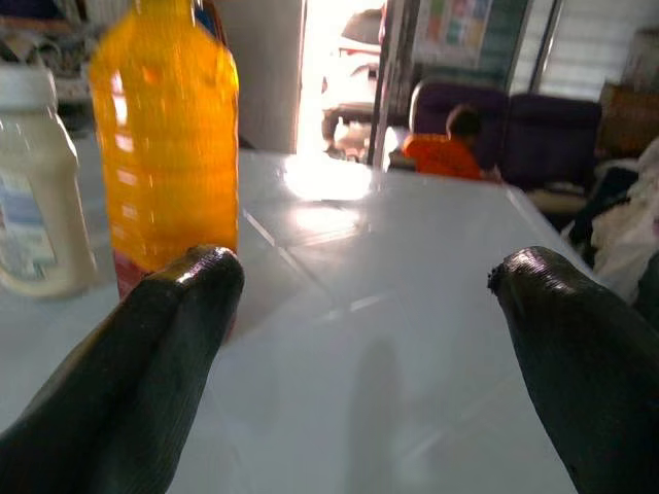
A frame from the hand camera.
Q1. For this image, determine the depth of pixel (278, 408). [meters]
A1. About 0.205 meters.

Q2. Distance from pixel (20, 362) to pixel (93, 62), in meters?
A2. roughly 0.157 meters

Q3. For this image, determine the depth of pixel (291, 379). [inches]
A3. Approximately 8.8 inches.

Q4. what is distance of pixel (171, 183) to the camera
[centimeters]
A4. I'd say 19.1 centimeters.

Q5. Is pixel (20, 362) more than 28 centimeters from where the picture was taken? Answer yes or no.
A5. no

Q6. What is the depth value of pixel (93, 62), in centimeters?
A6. Roughly 18.0 centimeters.

